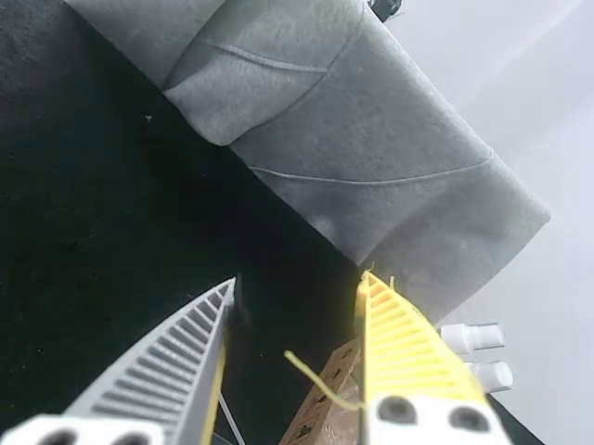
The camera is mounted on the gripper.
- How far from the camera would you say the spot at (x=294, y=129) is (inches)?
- ~16.6in
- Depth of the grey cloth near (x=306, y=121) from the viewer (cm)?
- ~40.8cm
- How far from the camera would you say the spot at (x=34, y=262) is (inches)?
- ~10.0in
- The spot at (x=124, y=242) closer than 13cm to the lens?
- nope
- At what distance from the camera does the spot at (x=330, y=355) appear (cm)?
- ~38.8cm
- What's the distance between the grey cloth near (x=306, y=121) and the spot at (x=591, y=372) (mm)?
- ~718mm
